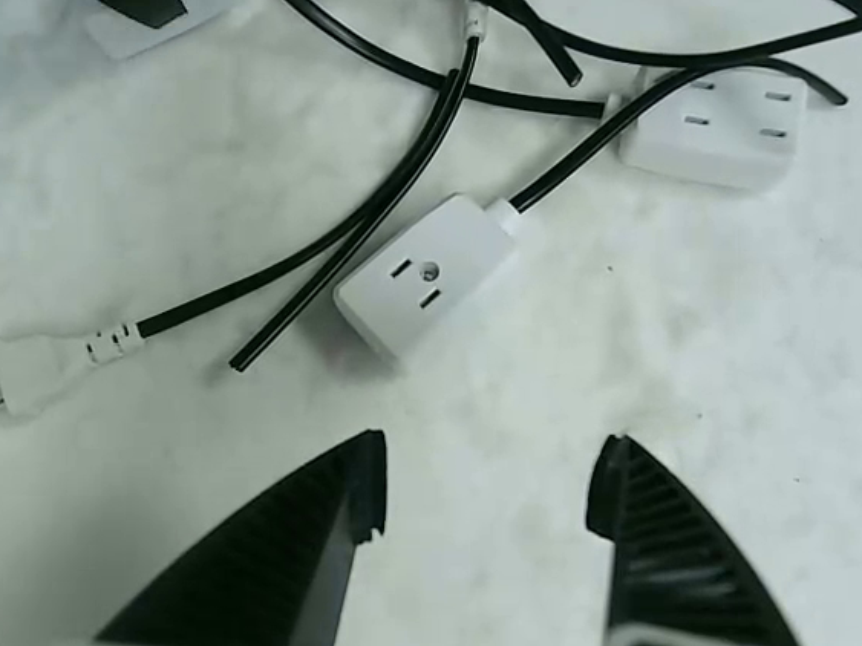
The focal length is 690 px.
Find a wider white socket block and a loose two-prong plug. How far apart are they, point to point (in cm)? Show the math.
Wider white socket block: at (718, 127), depth ≈ 19.9 cm
Loose two-prong plug: at (22, 377), depth ≈ 19.5 cm
Difference across the image ≈ 21.0 cm
Depth difference = 19.9 - 19.5 = 0.4 cm
Straight-line distance = sqrt(difference across the image^2 + depth difference^2) = sqrt(21.0^2 + 0.4^2) = 21.0 cm
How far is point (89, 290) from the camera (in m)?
0.206
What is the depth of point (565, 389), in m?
0.203
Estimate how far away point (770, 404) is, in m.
0.203
